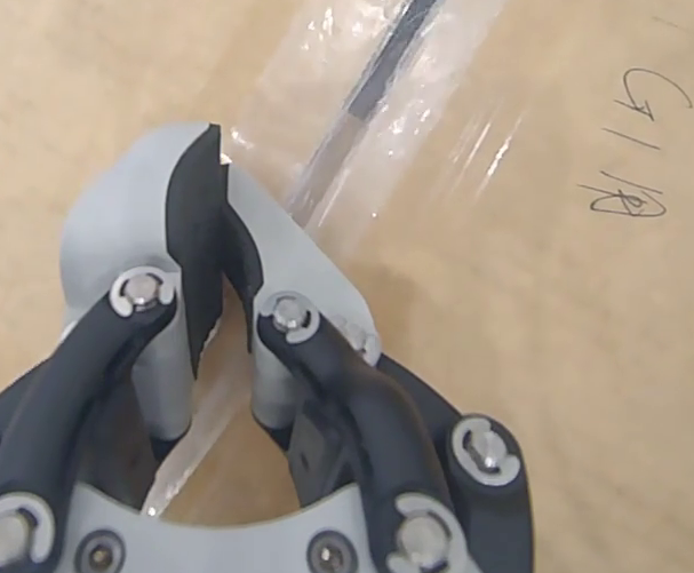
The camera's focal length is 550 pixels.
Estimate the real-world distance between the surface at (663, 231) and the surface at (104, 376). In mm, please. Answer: 125 mm
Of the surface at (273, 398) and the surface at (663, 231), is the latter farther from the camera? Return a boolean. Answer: True
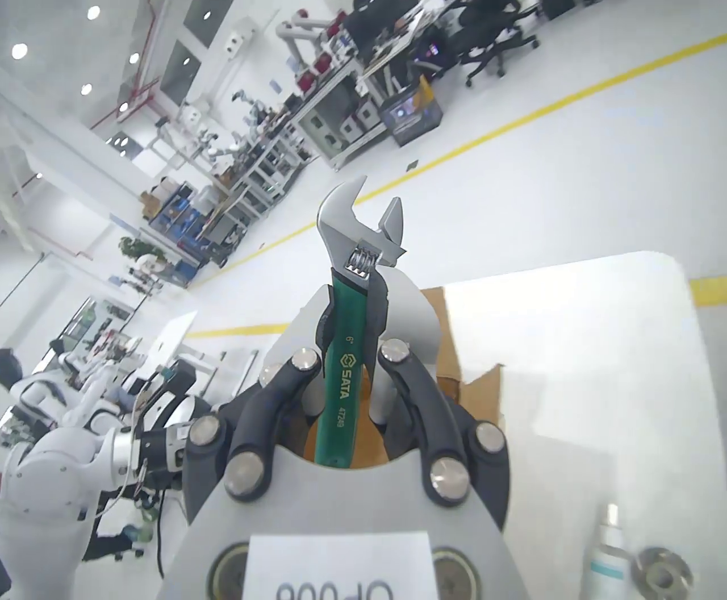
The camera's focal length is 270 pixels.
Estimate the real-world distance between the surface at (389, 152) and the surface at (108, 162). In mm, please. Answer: 5095 mm
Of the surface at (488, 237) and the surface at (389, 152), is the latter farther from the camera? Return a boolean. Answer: True
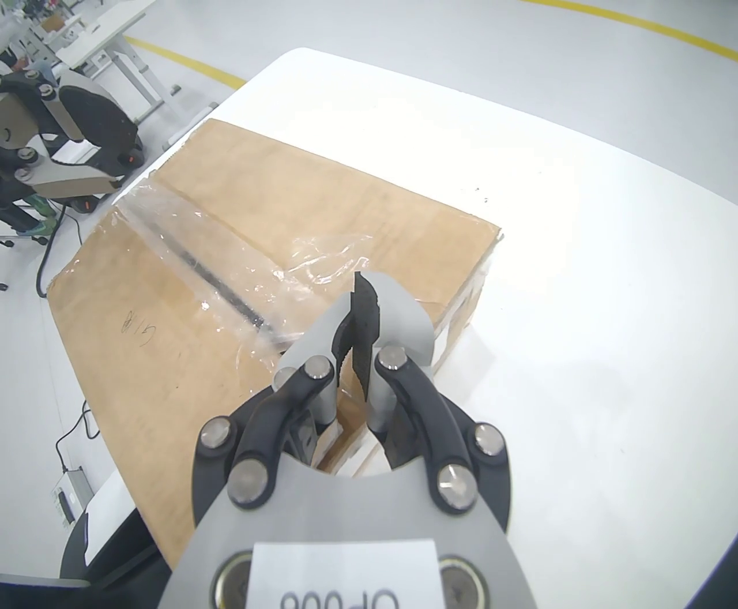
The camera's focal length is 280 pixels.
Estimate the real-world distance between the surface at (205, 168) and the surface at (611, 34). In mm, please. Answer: 2139 mm
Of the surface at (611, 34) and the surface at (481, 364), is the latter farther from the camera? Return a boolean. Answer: False
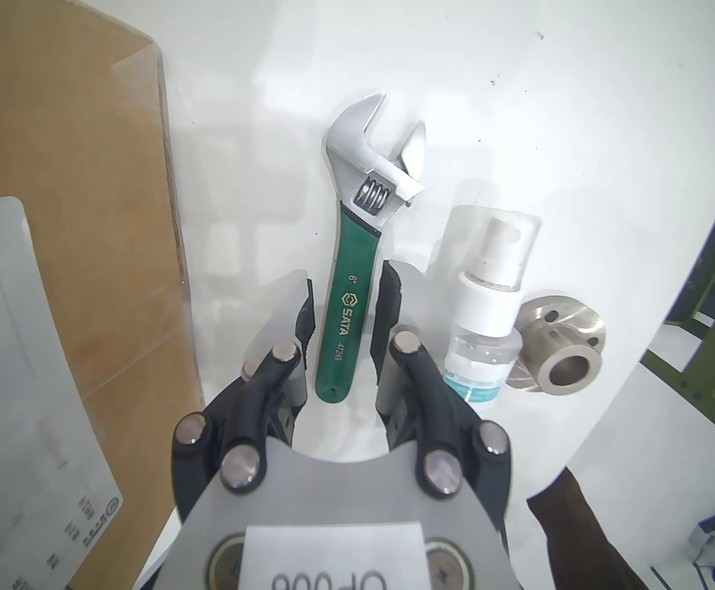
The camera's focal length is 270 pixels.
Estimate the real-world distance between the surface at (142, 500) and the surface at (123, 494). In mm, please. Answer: 18 mm
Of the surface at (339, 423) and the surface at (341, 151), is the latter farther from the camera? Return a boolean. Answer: False
